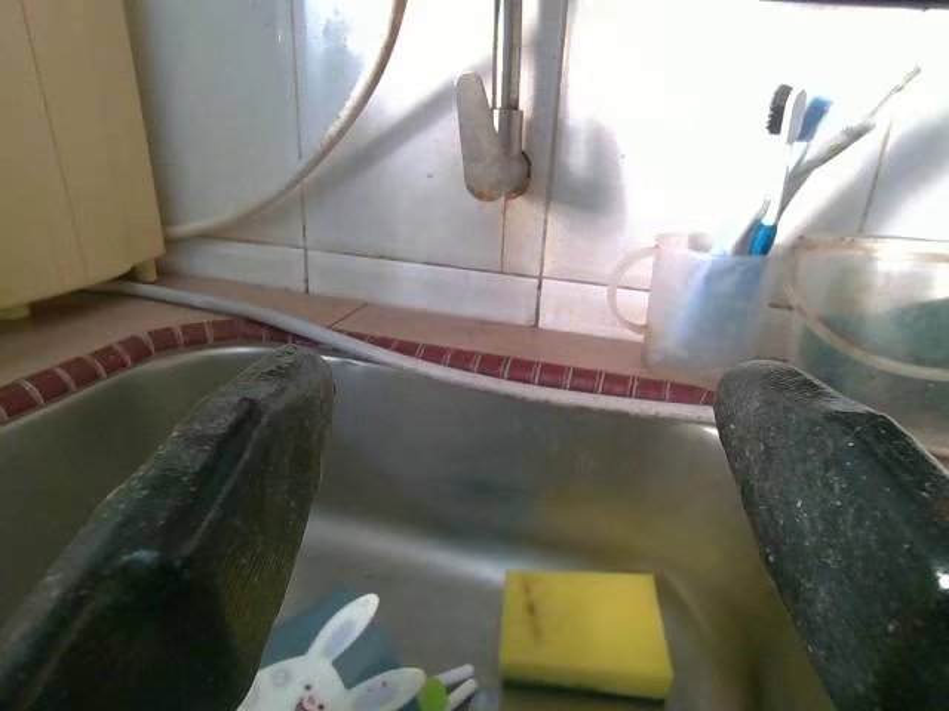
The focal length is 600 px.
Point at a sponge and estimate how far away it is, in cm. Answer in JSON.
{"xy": [579, 630], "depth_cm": 33.8}
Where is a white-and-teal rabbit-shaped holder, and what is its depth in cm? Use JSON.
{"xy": [304, 682], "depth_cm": 24.7}
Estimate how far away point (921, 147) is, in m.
0.327
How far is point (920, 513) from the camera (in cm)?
5.9
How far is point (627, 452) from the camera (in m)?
0.339
